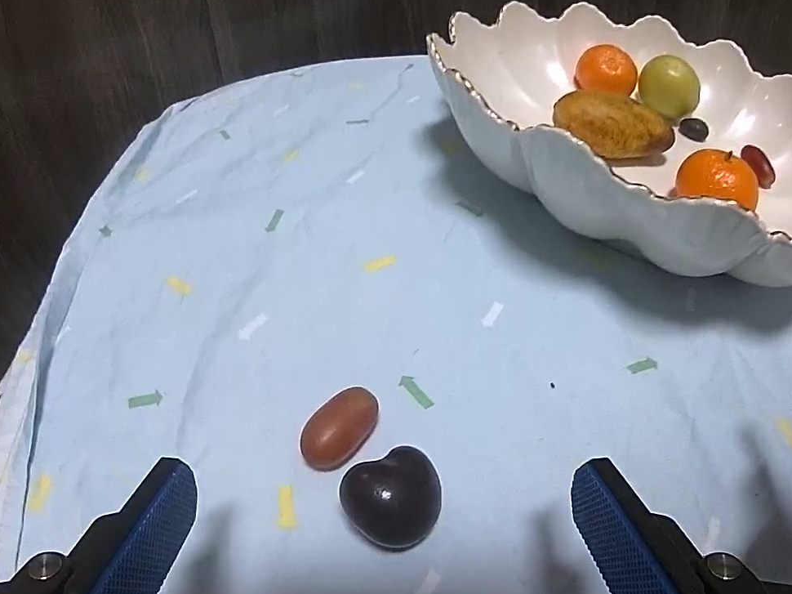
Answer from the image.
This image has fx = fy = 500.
- How wide is the red-brown oval fruit at [338, 426] where the fingers would close on it in centimeters?
- Around 1.8 cm, I'd say.
- From the image, estimate how long the red-brown oval fruit at [338, 426] really is. Give it in centimeters.
- Somewhere around 3.1 cm.
- Please tell me the depth of the dark plum at [391, 495] as seen from the camera. Give it in centimeters.
- 13.0 cm or so.
- Which is farther away in this picture, the pale blue cloth at [307, 276] or the red-brown oval fruit at [338, 426]?
- It's the pale blue cloth.
